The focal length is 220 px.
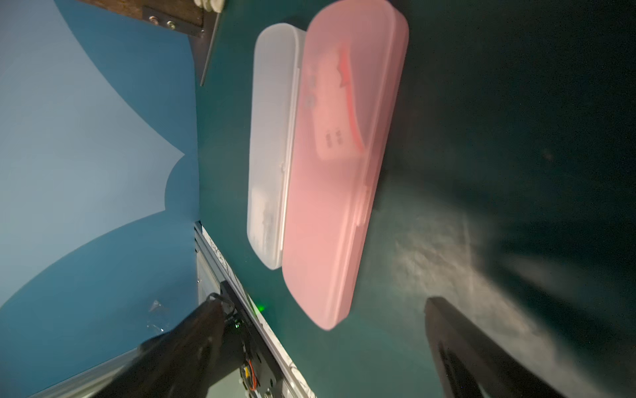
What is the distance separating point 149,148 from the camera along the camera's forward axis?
452mm

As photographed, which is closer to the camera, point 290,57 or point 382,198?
point 382,198

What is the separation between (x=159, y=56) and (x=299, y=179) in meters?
0.44

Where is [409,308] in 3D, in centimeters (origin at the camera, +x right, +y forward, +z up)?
(5.4, 13.3, -6.8)

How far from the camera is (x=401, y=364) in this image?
0.464ft

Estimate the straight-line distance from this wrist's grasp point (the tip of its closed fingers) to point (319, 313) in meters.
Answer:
0.09

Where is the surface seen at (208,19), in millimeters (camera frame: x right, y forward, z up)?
(-169, 341, 238)

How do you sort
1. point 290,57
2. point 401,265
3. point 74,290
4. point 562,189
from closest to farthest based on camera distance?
point 562,189 < point 401,265 < point 290,57 < point 74,290

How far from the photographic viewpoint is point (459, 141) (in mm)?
105

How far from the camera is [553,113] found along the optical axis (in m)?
0.08

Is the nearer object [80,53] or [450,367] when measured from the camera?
[450,367]

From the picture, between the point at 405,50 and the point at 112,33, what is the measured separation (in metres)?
0.50

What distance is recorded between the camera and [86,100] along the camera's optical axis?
38.0 cm

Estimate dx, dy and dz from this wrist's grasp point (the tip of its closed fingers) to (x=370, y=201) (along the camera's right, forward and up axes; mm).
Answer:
(32, 44, 42)

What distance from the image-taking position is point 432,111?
0.11 m

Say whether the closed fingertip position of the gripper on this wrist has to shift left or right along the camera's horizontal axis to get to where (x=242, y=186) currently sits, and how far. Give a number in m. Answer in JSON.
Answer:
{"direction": "left", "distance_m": 0.105}

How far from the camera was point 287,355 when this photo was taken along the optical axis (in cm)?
26.0

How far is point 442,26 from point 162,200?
1.863 ft

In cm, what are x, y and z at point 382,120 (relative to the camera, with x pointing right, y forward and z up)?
(3.5, 12.3, 3.4)

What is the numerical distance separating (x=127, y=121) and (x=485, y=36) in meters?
0.54

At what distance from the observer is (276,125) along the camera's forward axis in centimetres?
19.8

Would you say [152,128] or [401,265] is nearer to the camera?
[401,265]

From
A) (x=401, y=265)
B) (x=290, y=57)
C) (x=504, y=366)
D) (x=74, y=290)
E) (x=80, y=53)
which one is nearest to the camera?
(x=504, y=366)

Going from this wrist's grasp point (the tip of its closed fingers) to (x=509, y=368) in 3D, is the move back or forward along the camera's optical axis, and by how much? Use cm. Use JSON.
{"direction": "back", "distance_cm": 3.4}

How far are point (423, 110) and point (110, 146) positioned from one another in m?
0.54

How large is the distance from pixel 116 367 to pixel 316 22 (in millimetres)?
757

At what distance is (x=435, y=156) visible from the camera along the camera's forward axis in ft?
0.37
